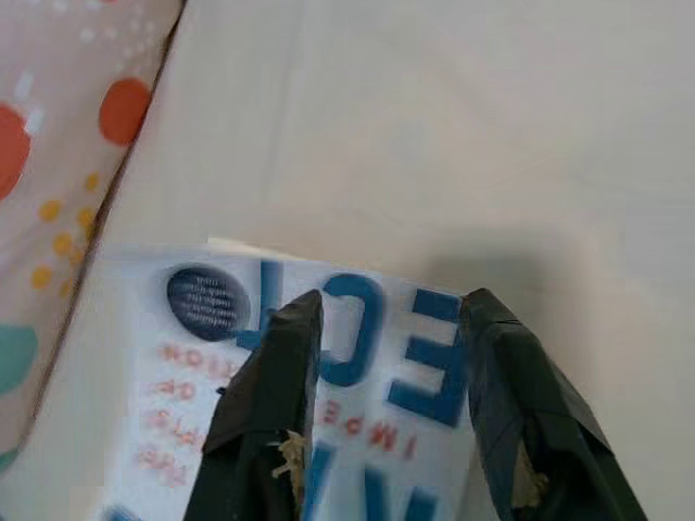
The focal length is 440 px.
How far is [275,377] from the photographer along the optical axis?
74 mm

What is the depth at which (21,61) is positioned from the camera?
0.272 m

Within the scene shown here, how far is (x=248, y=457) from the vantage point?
63 millimetres

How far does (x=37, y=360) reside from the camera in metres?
0.280

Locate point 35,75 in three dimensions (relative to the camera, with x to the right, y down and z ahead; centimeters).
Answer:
(-19.9, -11.6, 27.9)

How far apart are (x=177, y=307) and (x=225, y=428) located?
105 mm

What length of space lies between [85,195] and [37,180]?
0.029m

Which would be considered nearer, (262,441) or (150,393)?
(262,441)

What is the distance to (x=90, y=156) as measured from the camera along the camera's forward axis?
31.3cm

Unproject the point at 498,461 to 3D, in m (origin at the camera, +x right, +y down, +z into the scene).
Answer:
(0.026, 0.035, 0.073)

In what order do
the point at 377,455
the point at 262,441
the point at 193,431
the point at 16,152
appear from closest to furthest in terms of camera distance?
1. the point at 262,441
2. the point at 377,455
3. the point at 193,431
4. the point at 16,152

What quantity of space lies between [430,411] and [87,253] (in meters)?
0.278

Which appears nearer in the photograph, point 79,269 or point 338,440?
point 338,440

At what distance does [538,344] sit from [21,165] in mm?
324

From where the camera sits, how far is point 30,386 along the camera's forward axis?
0.278m

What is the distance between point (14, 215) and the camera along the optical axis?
0.282m

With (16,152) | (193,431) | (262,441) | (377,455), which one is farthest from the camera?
(16,152)

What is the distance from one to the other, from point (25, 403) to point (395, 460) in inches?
10.58

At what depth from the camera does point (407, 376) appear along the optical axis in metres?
0.120

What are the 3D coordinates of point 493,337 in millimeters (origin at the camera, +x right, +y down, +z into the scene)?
(27, 15, 81)

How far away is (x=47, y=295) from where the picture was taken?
291 millimetres

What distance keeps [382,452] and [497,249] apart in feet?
0.224

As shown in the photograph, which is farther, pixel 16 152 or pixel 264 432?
pixel 16 152
